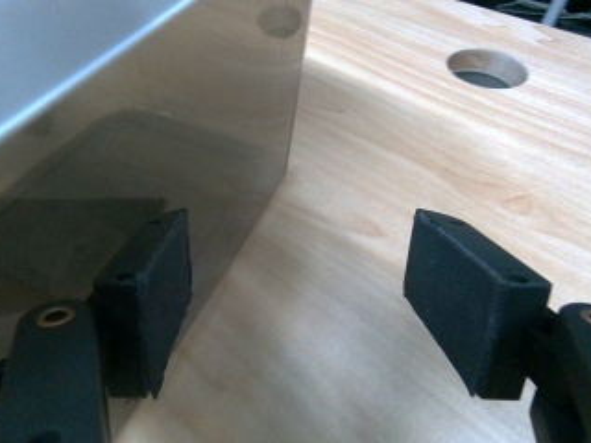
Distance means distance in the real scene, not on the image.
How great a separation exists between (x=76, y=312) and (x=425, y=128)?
213 mm

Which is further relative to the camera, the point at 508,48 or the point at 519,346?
the point at 508,48

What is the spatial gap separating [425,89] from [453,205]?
0.323 ft

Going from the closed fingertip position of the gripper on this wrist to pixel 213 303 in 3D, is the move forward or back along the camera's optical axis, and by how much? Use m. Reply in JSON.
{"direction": "forward", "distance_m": 0.045}

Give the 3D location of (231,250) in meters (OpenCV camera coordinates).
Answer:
(-0.028, 0.012, 0.170)

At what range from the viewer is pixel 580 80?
26.9cm

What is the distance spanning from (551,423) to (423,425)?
0.075 metres

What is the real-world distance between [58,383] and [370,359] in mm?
116

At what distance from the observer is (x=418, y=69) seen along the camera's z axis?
0.273m

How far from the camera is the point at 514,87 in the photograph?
0.262 m

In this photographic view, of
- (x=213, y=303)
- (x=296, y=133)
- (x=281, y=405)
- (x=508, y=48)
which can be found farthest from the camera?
(x=508, y=48)

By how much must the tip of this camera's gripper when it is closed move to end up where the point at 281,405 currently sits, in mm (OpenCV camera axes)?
(-3, 55, 22)

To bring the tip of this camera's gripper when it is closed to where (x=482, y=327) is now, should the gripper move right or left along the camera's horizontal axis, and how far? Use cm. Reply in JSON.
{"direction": "right", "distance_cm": 3.6}

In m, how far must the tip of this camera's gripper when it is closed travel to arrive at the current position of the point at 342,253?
0.067

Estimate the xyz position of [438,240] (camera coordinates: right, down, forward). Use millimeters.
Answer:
(32, 4, 94)

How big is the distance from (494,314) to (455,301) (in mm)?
12

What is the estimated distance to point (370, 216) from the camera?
7.45 inches

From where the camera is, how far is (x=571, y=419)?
66mm

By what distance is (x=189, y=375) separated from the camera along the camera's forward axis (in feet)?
0.457

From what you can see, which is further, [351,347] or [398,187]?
[398,187]

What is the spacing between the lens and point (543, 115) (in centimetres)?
24.4

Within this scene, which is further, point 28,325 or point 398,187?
point 398,187

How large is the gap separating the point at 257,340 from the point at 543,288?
0.329 feet

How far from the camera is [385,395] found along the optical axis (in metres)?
0.139

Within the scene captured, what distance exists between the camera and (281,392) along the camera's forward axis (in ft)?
0.451

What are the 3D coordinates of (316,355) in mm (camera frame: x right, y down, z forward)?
(7, 49, 147)

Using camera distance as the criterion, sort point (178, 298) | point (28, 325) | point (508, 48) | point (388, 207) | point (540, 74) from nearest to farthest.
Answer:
point (28, 325) < point (178, 298) < point (388, 207) < point (540, 74) < point (508, 48)
